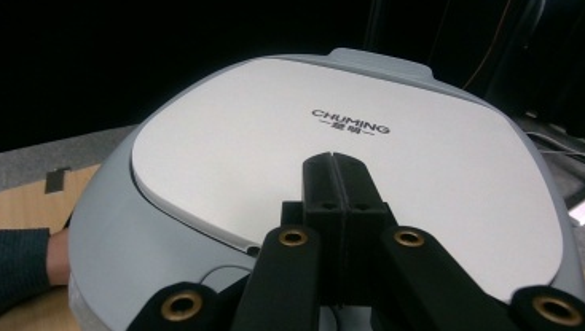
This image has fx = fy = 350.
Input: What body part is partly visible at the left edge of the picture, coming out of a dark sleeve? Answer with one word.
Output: Arm
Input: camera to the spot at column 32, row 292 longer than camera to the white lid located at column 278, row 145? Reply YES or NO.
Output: YES.
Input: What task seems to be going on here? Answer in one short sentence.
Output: A gripper seems to be reaching toward a white-topped appliance, perhaps to open or close it.
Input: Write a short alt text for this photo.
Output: A black gripper in front of a rounded grey appliance with a white top marked CHUMING.
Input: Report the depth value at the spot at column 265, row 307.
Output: Estimated at 5.4 centimetres.
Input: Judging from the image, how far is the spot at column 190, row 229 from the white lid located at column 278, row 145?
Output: roughly 5.6 centimetres
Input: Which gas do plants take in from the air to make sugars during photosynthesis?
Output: Carbon dioxide
